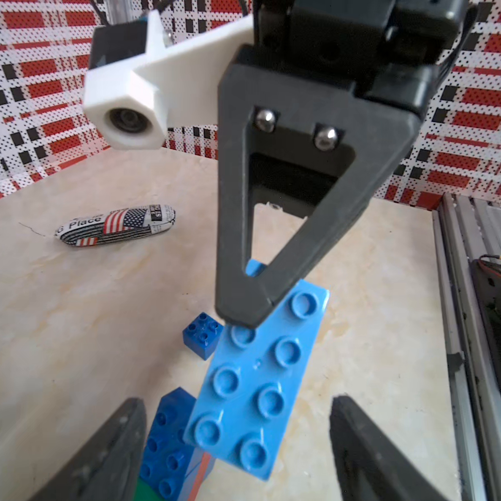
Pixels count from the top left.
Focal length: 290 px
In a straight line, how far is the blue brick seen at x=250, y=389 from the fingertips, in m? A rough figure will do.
0.01 m.

